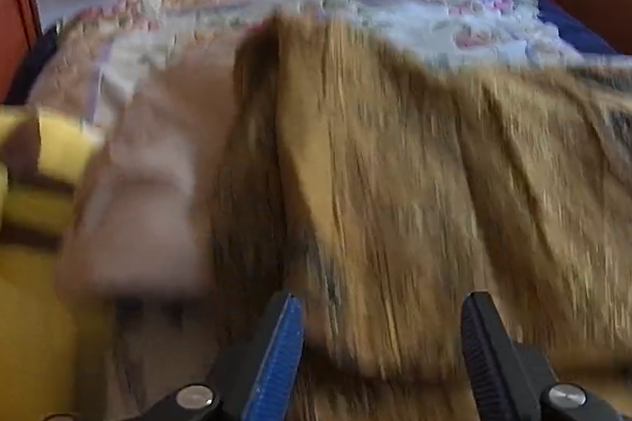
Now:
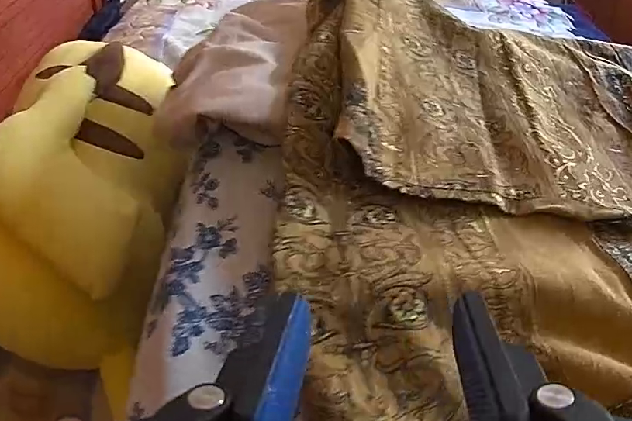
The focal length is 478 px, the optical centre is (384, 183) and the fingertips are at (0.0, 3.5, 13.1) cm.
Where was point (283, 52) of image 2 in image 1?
[204, 156]
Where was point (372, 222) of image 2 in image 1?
[344, 415]
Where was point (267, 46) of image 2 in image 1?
[183, 146]
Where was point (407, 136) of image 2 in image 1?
[380, 281]
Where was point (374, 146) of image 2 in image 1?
[338, 317]
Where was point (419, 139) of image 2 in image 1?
[396, 279]
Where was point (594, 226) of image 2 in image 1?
[622, 371]
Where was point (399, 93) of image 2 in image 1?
[363, 207]
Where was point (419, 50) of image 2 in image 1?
[382, 126]
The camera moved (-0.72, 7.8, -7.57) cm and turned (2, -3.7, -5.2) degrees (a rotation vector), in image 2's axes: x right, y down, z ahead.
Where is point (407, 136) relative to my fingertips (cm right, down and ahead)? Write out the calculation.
Same point in image 1: (380, 281)
Lens distortion: small
Corrected for the turn = (380, 281) rotated by (-2, 3.7, 5.2) degrees = (401, 299)
Parallax in y = 299 - 136 = 163 px
Pixels from centre = 299 - 183 = 116 px
Depth = (focal length × move down - pixels from centre × move ahead) / parallax = (478 × 7.8 - 116 × (-7.57)) / 163 = (3728.4 - (-878.12)) / 163 = 4606.52 / 163 = 28.3 cm
Right of the camera = (x - centre x) × depth / focal length = (407 - 384) × 28.3 / 478 = 1.4 cm
Down from the camera = (y - centre y) × depth / focal length = (136 - 183) × 28.3 / 478 = -2.8 cm
From the fingertips = (right, down, depth) - fingertips = (1.4, -2.8, 28.3) - (0.0, 3.5, 13.1) = (1.4, -6.3, 15.2) cm
Would closing now pinch that exact spot? no
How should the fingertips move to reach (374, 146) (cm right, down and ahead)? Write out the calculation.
Same point in image 1: (338, 317)
Lens distortion: small
Corrected for the turn = (338, 317) rotated by (-2, 3.7, 5.2) degrees = (356, 331)
Parallax in y = 331 - 146 = 185 px
Pixels from centre = 331 - 183 = 148 px
Depth = (focal length × move down - pixels from centre × move ahead) / parallax = (478 × 7.8 - 148 × (-7.57)) / 185 = (3728.4 - (-1120.36)) / 185 = 4848.76 / 185 = 26.2 cm
Right of the camera = (x - centre x) × depth / focal length = (374 - 384) × 26.2 / 478 = -0.5 cm
Down from the camera = (y - centre y) × depth / focal length = (146 - 183) × 26.2 / 478 = -2.0 cm
From the fingertips = (right, down, depth) - fingertips = (-0.5, -2.0, 26.2) - (0.0, 3.5, 13.1) = (-0.5, -5.5, 13.1) cm
Would closing now pinch that exact spot? no
